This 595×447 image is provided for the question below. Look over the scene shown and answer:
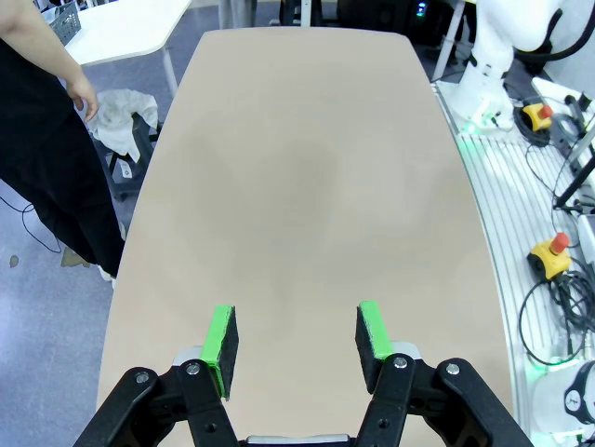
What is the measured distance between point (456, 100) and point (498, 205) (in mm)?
348

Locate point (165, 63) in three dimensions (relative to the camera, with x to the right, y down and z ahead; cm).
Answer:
(-51.7, -66.0, 115.9)

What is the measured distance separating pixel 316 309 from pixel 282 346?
7.0 cm

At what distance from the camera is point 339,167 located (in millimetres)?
584

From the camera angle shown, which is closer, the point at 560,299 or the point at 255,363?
the point at 255,363

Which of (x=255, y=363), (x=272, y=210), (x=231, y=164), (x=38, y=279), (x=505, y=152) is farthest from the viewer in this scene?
(x=38, y=279)

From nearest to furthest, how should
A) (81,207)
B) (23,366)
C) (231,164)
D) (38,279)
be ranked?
1. (231,164)
2. (81,207)
3. (23,366)
4. (38,279)

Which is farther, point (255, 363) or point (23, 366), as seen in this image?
point (23, 366)

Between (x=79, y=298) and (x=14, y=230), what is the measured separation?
2.517 feet

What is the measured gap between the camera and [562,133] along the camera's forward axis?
815mm

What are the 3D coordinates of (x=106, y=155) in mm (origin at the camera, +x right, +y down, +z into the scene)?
(-898, -351, 1397)

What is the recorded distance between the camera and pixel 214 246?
1.652ft

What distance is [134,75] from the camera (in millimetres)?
2198

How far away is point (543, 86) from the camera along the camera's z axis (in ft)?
3.00

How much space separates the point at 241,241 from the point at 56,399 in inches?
54.21

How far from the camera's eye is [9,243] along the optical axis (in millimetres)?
1481

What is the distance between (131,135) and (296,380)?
1.28 metres

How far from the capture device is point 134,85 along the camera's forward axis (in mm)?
2134

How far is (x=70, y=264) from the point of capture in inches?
56.30

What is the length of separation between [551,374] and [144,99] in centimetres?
171.5

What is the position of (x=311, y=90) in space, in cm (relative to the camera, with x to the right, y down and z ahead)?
(3.5, -30.4, 69.5)

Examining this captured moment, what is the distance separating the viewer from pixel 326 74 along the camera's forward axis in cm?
73.1
